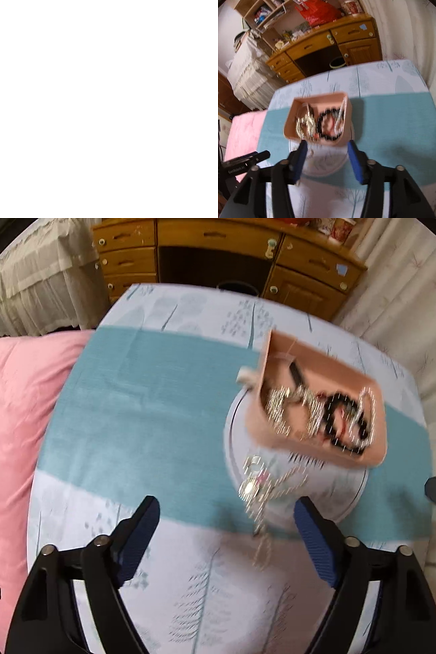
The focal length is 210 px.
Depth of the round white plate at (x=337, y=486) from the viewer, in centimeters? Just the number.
21.5

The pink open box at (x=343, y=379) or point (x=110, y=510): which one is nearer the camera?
point (x=110, y=510)

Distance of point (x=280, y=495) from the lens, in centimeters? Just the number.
20.6

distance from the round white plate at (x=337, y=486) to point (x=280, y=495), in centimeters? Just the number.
7.8

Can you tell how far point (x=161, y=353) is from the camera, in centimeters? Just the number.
24.7

